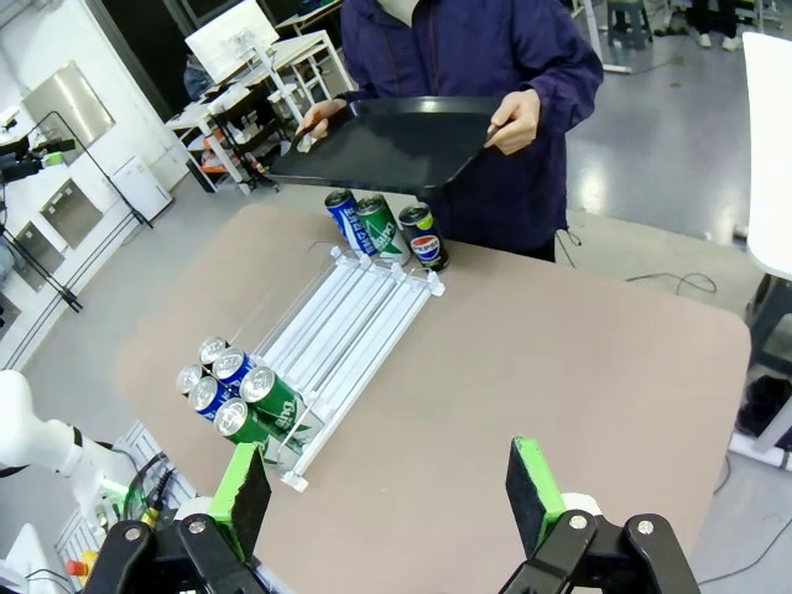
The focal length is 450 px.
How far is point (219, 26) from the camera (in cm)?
230.6
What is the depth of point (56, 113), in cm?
279.5
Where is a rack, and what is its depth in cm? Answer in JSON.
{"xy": [331, 340], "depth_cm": 72.4}
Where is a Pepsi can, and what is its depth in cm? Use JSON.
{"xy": [422, 232], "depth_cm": 66.9}
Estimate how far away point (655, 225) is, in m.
1.699
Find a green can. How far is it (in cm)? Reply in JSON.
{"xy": [281, 407], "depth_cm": 54.3}
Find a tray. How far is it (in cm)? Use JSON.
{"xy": [386, 145], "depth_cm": 70.2}
